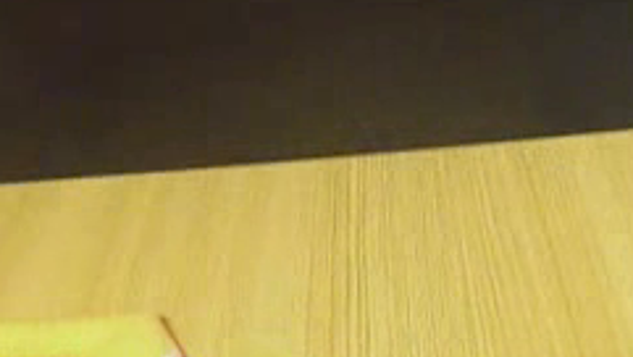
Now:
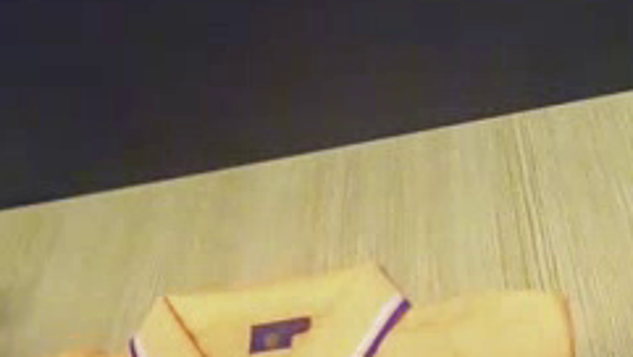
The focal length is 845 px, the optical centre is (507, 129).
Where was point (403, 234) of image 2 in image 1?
[198, 282]
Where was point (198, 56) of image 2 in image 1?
[3, 48]
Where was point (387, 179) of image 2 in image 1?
[192, 215]
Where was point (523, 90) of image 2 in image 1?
[363, 129]
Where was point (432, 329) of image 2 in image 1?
out of view
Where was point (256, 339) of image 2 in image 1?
out of view
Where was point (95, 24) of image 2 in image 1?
out of view
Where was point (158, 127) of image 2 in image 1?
out of view
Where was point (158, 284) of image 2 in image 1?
out of view
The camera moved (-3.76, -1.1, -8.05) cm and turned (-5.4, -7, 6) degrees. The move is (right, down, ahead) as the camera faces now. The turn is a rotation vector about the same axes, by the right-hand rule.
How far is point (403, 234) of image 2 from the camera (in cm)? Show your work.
In image 1: (198, 282)
Lens distortion: too large to triangulate
Depth ≈ 51.7 cm
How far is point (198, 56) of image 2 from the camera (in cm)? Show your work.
In image 1: (3, 48)
Lens distortion: too large to triangulate
Depth ≈ 53.0 cm
